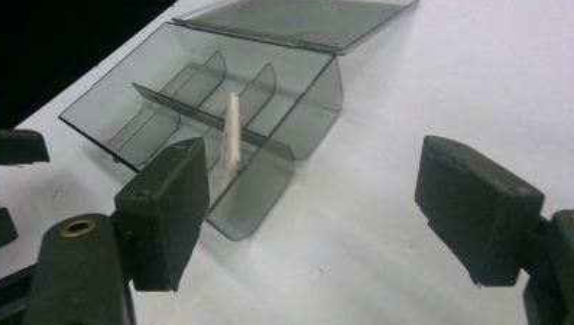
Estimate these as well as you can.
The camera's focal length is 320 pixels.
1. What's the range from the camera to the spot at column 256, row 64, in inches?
10.1 in
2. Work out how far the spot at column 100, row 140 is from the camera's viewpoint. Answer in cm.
27.4 cm
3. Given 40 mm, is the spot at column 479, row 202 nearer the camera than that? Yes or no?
no
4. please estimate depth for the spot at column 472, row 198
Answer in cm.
7.7 cm
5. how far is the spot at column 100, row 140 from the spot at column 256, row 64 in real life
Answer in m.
0.152 m
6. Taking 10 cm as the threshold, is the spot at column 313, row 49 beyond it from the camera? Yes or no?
yes
